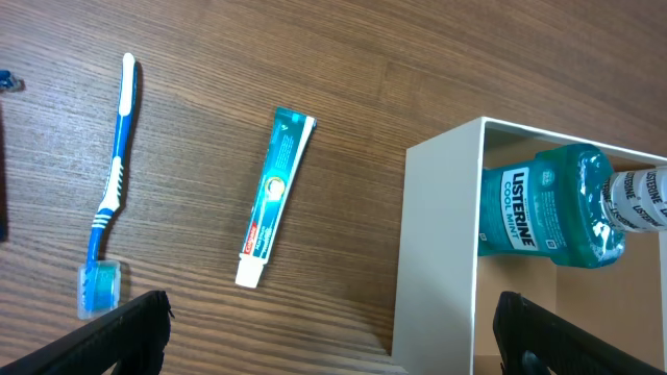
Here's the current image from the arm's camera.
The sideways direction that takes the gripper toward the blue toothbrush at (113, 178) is left.
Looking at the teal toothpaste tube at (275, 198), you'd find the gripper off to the right in this shot.
